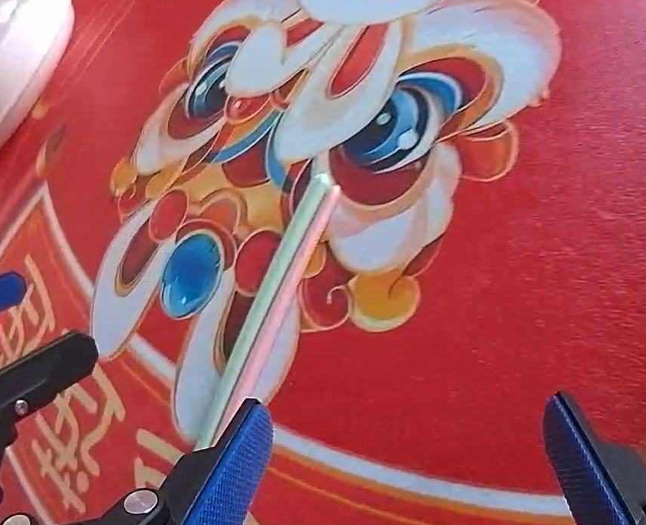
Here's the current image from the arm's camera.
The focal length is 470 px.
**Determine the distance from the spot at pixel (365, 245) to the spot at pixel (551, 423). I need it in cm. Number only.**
9.6

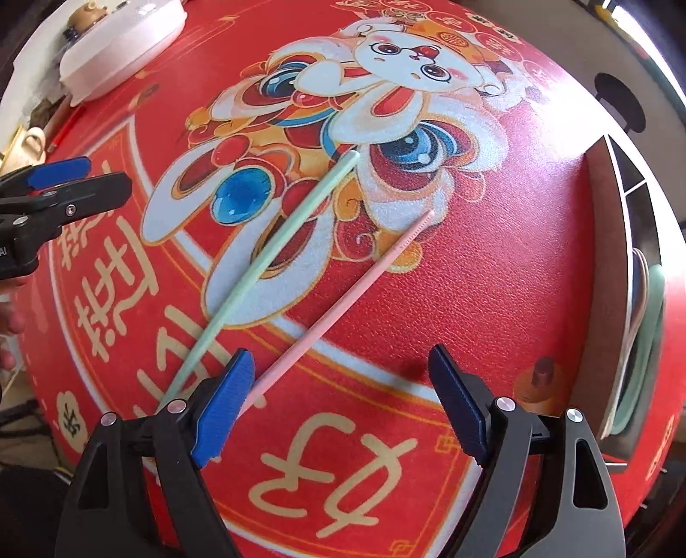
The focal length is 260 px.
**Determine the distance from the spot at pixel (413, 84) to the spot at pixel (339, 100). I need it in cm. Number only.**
6.5

